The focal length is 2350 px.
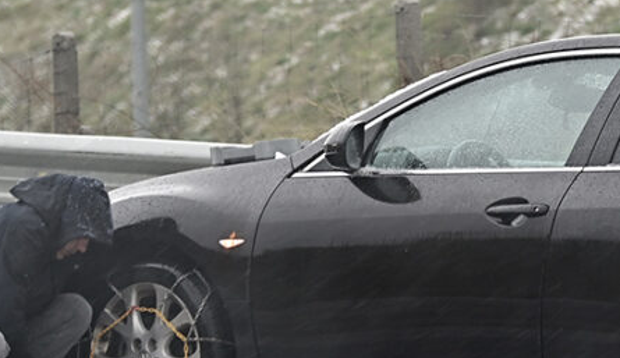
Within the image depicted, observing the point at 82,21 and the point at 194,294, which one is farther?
the point at 82,21

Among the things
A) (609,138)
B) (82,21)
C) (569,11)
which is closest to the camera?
(609,138)

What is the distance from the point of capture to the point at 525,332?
7.60 m

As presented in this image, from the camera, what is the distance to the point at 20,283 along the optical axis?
27.4ft

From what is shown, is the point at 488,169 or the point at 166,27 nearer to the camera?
the point at 488,169

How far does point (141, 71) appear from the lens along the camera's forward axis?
26.2 meters

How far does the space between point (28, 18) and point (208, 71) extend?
24.7ft

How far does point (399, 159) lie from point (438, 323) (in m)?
0.65

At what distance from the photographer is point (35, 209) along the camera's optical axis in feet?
27.3

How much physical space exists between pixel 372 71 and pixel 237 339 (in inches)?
1079

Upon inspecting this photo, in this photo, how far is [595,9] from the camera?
126 ft

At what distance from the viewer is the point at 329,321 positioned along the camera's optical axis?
8.10 metres

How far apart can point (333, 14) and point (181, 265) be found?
33771mm

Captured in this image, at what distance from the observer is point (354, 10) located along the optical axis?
139 ft

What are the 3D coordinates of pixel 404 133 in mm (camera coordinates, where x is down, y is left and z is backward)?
(-160, -330, -8210)

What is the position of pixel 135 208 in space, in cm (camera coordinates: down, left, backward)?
(11, 64, -867)

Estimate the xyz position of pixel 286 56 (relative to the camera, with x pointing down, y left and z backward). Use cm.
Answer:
(-207, 40, -3972)

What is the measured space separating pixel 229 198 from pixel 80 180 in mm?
538

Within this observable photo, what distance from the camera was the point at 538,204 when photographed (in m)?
7.61

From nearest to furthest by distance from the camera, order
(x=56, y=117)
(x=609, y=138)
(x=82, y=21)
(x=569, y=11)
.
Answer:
(x=609, y=138), (x=56, y=117), (x=569, y=11), (x=82, y=21)

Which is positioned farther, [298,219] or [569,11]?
[569,11]

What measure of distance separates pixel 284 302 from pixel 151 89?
27.7 metres

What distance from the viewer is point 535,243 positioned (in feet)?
24.9
